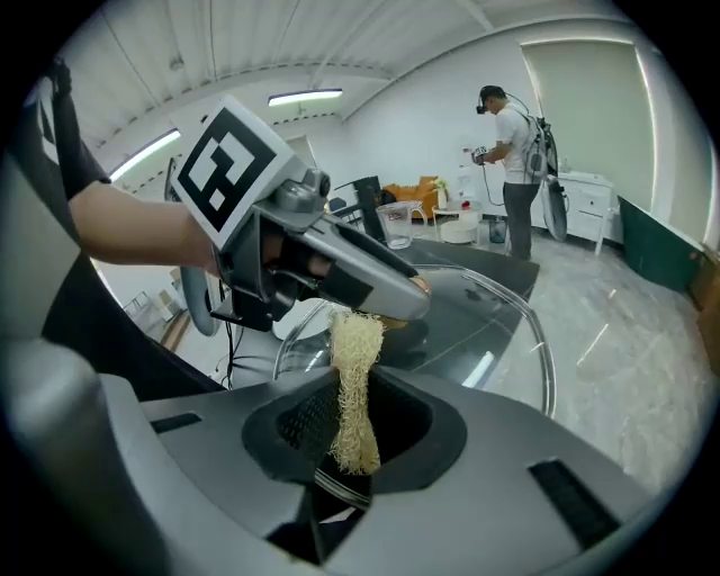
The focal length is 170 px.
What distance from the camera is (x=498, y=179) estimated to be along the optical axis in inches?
71.47

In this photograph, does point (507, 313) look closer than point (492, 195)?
Yes

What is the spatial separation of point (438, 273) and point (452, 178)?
3.118 m

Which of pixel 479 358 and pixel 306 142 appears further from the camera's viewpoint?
pixel 306 142

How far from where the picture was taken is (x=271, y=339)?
269mm

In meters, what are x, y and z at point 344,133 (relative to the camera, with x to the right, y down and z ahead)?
(-0.390, -3.851, 3.467)

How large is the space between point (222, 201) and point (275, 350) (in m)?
0.228

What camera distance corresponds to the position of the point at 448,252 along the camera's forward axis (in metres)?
0.322

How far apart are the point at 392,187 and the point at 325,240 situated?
12.862ft

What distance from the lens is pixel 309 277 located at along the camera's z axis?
11.2cm

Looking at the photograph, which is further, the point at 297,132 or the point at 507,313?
the point at 297,132

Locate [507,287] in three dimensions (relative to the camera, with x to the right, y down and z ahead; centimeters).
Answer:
(21.0, 0.4, 19.7)

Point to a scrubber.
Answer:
[356, 371]

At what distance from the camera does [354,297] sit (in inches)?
4.37

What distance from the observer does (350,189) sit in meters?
4.153

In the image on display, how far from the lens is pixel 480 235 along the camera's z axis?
6.285 ft

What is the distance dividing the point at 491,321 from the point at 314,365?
218 mm

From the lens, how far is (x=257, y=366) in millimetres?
225
